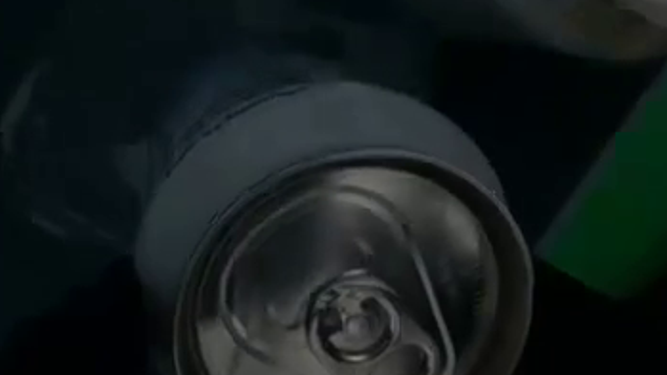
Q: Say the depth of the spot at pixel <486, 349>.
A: approximately 10.0 centimeters
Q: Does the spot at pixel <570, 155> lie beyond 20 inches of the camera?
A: no
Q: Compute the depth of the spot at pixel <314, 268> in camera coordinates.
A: approximately 9.2 centimeters
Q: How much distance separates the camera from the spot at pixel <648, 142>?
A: approximately 24.0 centimeters
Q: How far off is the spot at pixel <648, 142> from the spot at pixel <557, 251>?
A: approximately 5.1 centimeters
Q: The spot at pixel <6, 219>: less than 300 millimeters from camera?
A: yes
